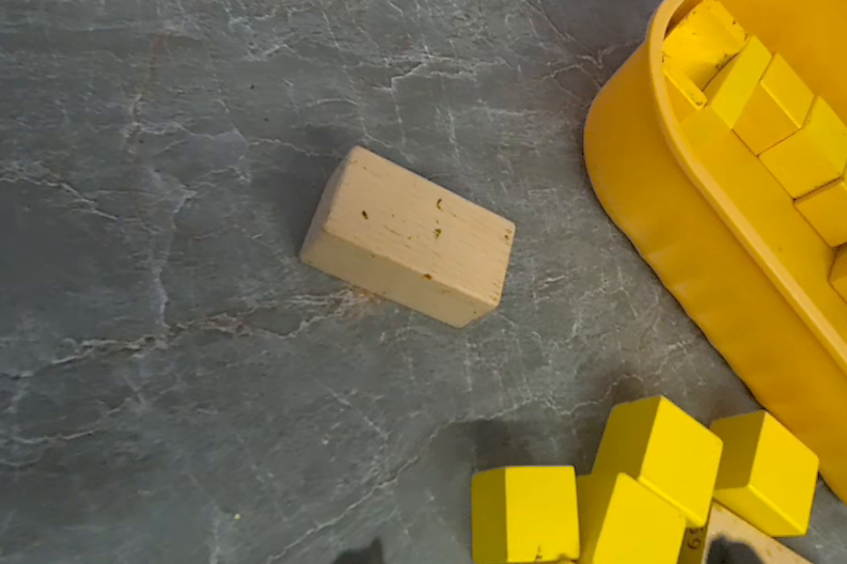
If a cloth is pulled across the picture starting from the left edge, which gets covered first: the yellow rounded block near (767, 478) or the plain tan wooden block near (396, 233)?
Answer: the plain tan wooden block
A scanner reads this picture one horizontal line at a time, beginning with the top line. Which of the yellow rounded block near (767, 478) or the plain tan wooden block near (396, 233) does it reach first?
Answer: the plain tan wooden block
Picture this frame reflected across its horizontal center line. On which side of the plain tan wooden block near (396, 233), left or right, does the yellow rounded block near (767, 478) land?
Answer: right
